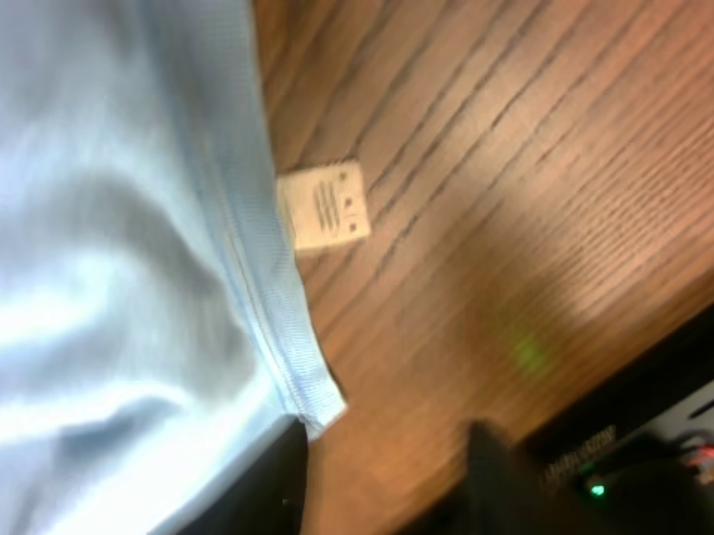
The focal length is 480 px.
In this photo, of pixel (x=565, y=366) and the small white tag at (x=323, y=207), the one closer to the camera is the small white tag at (x=323, y=207).
The photo places pixel (x=658, y=309) at a depth of 0.193 m.
The nearer to the camera, of pixel (x=140, y=82) and pixel (x=171, y=323), is pixel (x=140, y=82).
Given pixel (x=58, y=182) and pixel (x=664, y=216), the farther one from the lens is pixel (x=664, y=216).
Pixel (x=635, y=208) has a depth from the camera of 0.159 m.
The direct distance between pixel (x=171, y=323) and the small white tag at (x=323, y=207) works out to 0.063 m.
